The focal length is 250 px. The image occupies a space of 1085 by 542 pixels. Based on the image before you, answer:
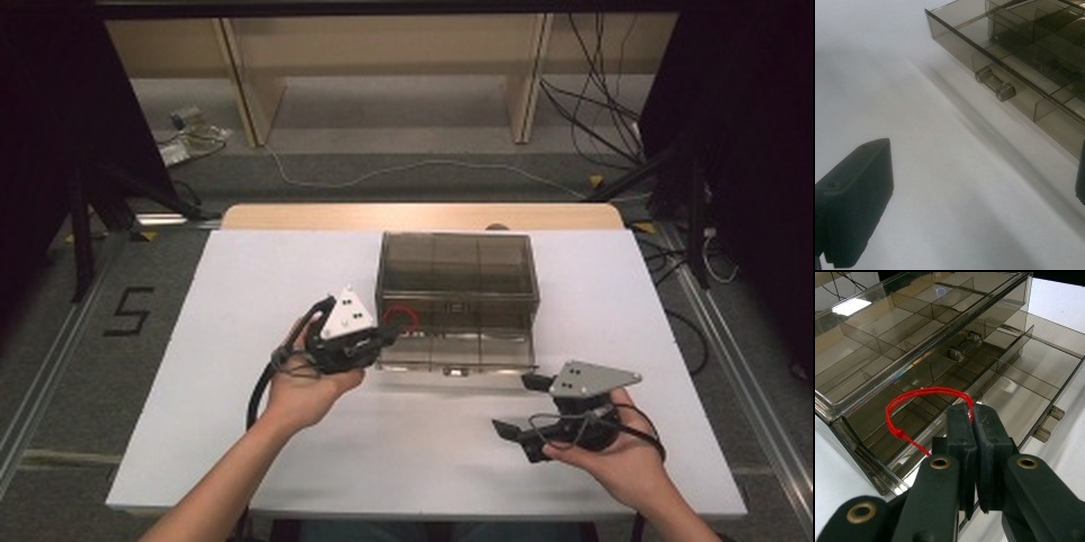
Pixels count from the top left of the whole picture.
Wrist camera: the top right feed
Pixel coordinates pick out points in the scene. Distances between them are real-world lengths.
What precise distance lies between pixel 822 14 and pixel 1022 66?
13.02 inches

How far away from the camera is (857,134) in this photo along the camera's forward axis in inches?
8.53

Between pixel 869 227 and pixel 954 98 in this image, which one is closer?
pixel 869 227

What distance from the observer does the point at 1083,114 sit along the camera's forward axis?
206 millimetres

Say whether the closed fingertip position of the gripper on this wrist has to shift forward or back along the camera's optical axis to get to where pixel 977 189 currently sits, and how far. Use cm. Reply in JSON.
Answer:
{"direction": "forward", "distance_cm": 5.9}

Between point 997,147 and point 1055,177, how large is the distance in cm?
4.7

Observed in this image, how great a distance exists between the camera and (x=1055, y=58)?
22.1 centimetres

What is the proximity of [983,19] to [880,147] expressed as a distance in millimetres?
269

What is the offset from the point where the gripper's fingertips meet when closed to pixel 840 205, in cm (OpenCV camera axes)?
(-4.4, 1.2, -4.6)

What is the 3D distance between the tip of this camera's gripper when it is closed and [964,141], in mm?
88

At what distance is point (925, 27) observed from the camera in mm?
334

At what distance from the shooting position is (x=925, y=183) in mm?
178

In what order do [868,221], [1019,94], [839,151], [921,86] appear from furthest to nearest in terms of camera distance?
1. [921,86]
2. [839,151]
3. [1019,94]
4. [868,221]

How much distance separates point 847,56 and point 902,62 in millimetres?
73

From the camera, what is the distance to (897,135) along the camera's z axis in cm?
21.1

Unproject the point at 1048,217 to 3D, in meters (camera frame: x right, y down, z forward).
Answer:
(0.063, 0.053, 0.152)

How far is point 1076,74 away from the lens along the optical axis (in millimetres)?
212

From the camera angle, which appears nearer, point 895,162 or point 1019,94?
point 1019,94

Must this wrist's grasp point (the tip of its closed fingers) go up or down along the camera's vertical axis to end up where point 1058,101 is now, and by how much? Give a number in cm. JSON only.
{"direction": "up", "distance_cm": 2.5}

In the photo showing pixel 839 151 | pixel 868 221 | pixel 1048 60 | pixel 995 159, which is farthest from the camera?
pixel 1048 60

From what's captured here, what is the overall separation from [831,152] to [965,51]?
13.9 cm

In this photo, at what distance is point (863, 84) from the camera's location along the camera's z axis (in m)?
0.262

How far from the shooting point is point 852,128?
222mm

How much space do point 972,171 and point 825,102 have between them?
167 millimetres

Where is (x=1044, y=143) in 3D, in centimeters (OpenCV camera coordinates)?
(7.4, 0.7, 19.0)

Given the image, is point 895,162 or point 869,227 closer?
point 869,227

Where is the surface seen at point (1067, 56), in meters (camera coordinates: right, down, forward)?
(0.104, -0.069, 0.211)
